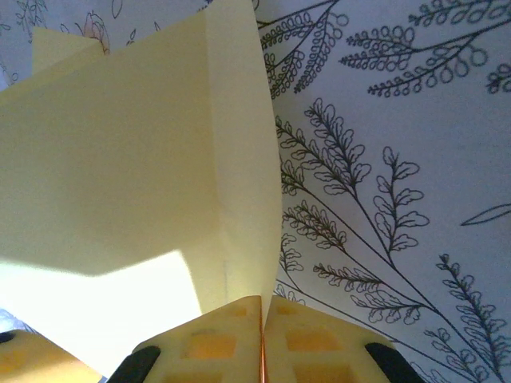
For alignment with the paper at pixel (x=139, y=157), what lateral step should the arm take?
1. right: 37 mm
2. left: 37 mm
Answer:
2
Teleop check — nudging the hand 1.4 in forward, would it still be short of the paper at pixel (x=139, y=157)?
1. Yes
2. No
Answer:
2
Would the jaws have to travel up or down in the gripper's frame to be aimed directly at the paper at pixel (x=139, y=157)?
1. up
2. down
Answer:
1
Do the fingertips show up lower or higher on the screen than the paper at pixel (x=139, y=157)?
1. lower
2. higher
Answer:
1
